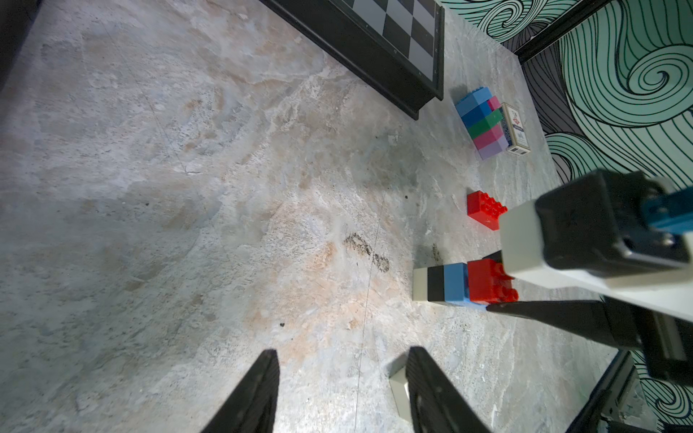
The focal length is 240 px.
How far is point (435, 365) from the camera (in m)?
0.082
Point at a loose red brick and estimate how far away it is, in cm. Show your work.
Location: (484, 208)
Opposite edges: (477, 221), (491, 197)
Span in pixels = √((491 − 477)² + (221 − 197)²) = 28 px
Real span ≈ 3.7 cm
Depth = focal length × real span ÷ span in pixels = 240 × 3.7 ÷ 28 = 31.7 cm
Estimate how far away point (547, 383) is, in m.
0.348
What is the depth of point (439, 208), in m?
0.312
